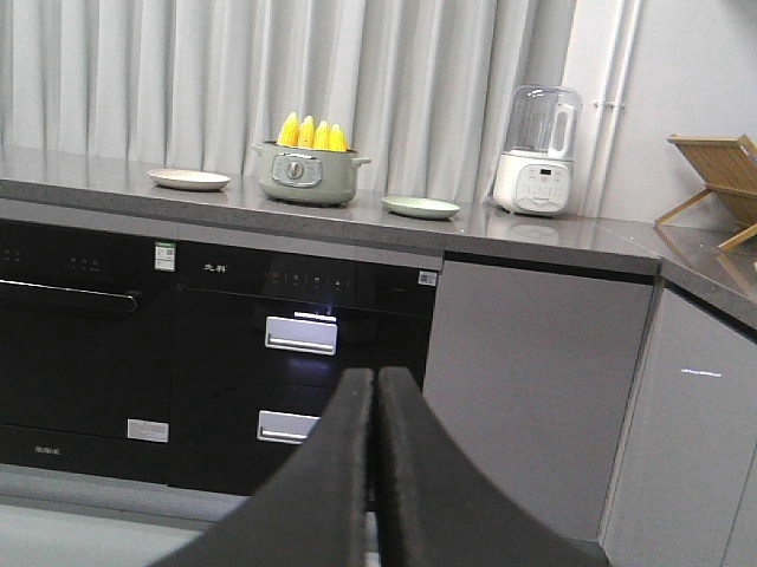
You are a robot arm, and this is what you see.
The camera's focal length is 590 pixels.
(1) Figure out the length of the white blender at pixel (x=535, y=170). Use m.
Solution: ~0.36 metres.
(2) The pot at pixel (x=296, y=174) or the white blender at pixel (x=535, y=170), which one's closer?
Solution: The pot.
